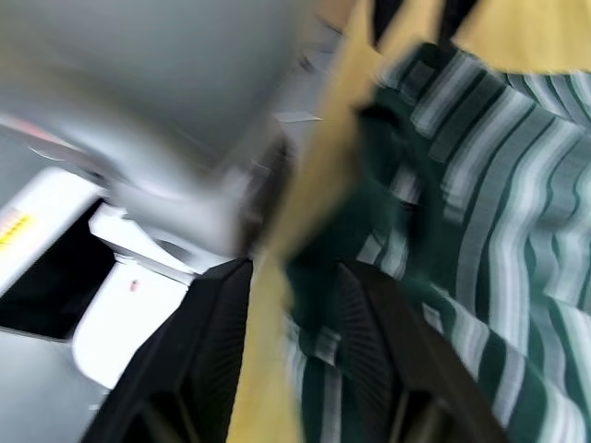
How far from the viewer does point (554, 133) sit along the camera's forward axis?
0.174 metres

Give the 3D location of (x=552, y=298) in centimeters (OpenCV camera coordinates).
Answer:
(12.6, 3.0, 13.6)

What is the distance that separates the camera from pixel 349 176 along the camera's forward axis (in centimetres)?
17.1

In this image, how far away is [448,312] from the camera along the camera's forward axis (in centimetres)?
12.0

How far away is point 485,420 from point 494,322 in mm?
103

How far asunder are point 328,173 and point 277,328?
99mm

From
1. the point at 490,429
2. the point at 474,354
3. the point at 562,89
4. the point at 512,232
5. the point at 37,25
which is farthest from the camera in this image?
the point at 562,89

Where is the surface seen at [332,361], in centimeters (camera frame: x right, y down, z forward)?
(1.6, 5.3, 11.9)

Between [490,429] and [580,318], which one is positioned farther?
[580,318]

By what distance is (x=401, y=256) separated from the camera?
0.141 metres

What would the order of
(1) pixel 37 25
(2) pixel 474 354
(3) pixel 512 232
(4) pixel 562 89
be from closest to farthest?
(1) pixel 37 25, (2) pixel 474 354, (3) pixel 512 232, (4) pixel 562 89

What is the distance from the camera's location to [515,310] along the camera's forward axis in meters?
0.131

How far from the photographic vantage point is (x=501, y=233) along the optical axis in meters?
0.148

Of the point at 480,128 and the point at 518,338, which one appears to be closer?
the point at 518,338

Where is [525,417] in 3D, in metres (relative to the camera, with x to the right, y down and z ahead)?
(0.094, 0.074, 0.113)

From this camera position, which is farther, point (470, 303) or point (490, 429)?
point (470, 303)

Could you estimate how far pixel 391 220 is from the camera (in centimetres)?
14.6

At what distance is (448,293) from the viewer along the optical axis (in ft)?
0.447

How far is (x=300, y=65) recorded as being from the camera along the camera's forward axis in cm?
14.9

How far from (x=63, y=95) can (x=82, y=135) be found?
0.041 feet

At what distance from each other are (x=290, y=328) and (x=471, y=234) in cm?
10.6

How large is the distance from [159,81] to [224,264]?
66 millimetres

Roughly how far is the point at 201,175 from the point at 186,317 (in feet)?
0.240
